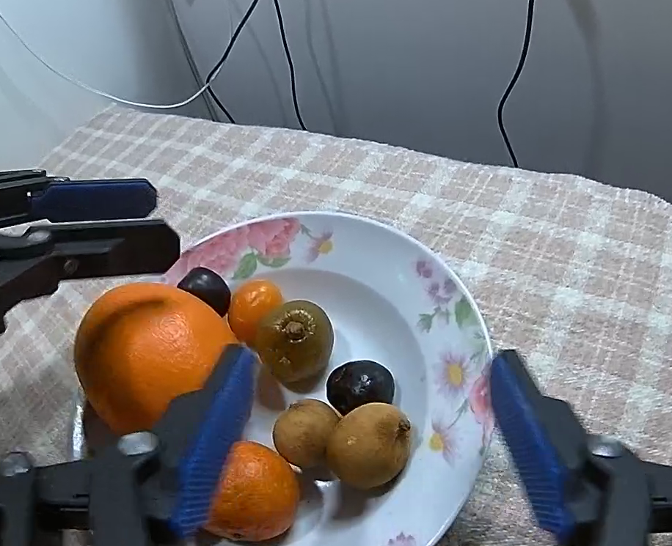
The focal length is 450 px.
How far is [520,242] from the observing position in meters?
0.215

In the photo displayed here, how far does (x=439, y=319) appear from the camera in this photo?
0.554 feet

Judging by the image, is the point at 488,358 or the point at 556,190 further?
the point at 556,190

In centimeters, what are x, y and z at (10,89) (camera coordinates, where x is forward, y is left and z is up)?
(39.6, 38.8, 20.4)

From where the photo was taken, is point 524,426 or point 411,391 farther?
point 411,391

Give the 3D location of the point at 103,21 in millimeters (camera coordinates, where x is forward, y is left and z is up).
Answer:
(458, 307, 314)

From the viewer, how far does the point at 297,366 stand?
176 millimetres

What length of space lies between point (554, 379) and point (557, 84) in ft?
0.925

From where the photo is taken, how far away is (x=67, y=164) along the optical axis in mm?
421

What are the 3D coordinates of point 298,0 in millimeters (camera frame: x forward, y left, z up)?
(415, 44, 287)

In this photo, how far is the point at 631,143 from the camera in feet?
1.062

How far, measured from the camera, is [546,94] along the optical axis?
34.4 cm

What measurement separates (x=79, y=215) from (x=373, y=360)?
14.0 centimetres

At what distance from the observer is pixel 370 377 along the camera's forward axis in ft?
0.536

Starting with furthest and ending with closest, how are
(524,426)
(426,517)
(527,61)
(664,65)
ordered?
(527,61) > (664,65) > (426,517) > (524,426)

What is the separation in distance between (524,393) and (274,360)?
0.109 metres

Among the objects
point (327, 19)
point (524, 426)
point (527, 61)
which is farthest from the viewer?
point (327, 19)

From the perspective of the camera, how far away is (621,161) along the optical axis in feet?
1.126

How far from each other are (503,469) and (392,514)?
4.8cm

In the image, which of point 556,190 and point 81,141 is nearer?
point 556,190

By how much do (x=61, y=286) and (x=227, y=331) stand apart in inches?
7.85

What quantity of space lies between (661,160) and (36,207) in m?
0.450

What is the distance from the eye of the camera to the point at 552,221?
0.218 meters
